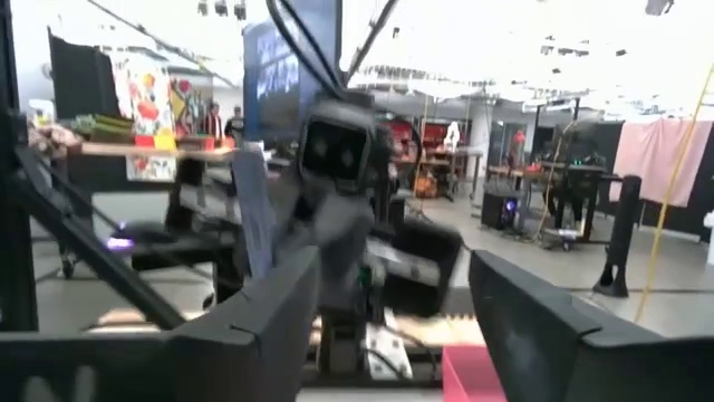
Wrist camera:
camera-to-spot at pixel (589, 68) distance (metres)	5.03
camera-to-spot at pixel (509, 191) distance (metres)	4.74
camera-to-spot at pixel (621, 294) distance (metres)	2.93
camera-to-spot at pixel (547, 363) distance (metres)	0.07
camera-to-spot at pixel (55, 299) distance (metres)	2.15
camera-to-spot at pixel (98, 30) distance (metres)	3.83
